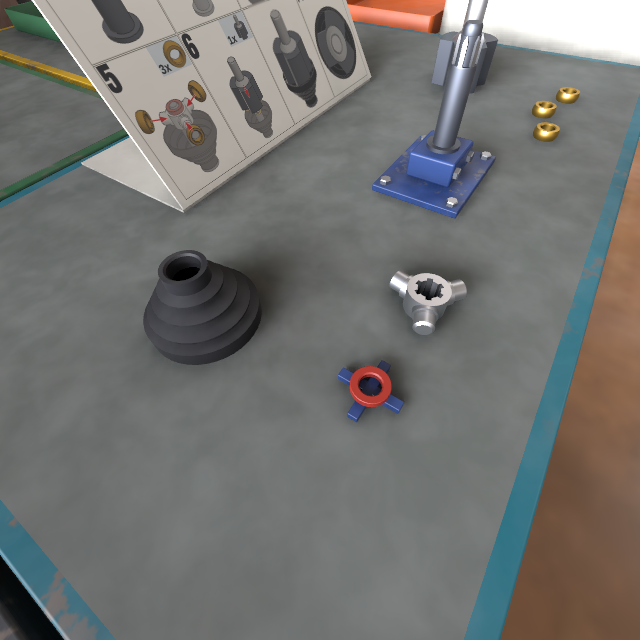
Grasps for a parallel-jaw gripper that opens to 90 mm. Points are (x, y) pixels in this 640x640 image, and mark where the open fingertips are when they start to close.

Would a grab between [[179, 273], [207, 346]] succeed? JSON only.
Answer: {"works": true}

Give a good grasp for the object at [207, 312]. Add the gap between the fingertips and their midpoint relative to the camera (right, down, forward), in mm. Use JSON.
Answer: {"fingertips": [[140, 306], [241, 268]], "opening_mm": 83, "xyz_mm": [-102, -27, 278]}

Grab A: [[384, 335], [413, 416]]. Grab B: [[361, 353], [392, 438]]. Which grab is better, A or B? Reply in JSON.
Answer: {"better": "B", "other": "slips"}

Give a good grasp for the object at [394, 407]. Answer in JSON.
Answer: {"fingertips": [[321, 379], [420, 403]]}

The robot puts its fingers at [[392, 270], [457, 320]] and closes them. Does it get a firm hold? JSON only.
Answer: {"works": true}

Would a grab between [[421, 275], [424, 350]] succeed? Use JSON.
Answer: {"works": true}

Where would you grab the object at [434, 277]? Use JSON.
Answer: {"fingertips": [[381, 280], [449, 328]]}

